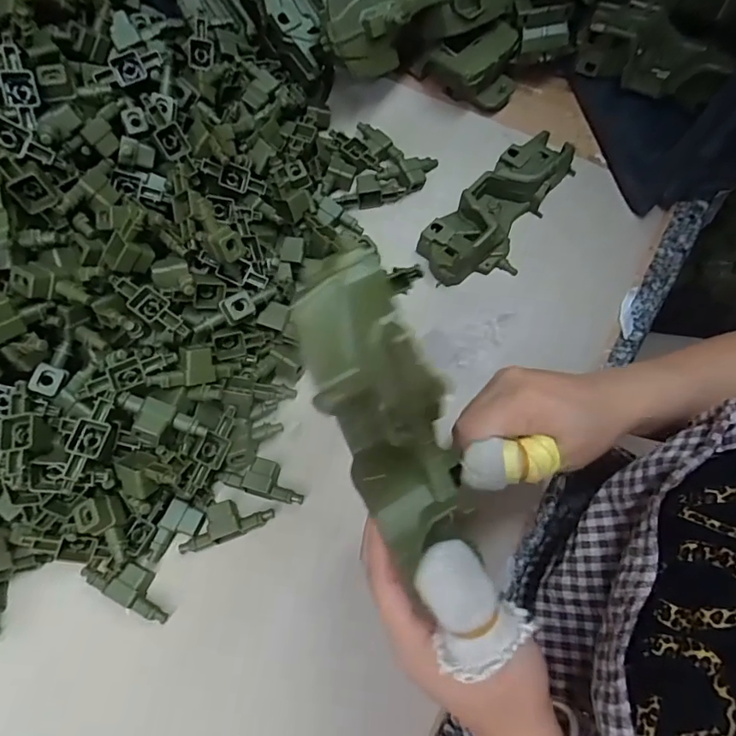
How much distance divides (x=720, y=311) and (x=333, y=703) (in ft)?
3.795

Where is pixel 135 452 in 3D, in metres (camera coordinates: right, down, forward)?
(-0.158, 0.057, 0.345)

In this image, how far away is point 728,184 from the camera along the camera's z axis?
0.476 m

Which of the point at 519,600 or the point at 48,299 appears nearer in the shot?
the point at 48,299

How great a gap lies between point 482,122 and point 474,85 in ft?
0.117

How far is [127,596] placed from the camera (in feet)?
1.114

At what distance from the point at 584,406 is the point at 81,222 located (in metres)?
0.349

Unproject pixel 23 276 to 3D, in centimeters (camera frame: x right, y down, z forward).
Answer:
(-21.5, -5.7, 31.6)

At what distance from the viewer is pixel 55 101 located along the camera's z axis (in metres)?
0.362

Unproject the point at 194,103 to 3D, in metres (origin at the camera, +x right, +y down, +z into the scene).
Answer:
(-0.142, -0.218, 0.417)

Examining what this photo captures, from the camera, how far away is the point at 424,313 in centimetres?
44.0

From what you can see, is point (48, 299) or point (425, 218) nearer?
point (48, 299)

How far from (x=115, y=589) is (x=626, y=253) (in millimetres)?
500

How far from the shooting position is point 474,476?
10.75 inches

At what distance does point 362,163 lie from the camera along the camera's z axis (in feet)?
1.588

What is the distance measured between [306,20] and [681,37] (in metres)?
0.350

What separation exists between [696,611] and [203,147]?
43.3 centimetres

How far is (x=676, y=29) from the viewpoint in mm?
471

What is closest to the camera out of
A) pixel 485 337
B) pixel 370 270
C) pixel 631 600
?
pixel 370 270

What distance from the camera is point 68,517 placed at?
342 mm

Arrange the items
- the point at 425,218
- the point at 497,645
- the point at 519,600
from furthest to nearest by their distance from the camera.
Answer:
1. the point at 425,218
2. the point at 519,600
3. the point at 497,645

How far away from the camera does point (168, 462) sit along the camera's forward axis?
0.340 metres

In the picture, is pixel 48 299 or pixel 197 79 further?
pixel 197 79
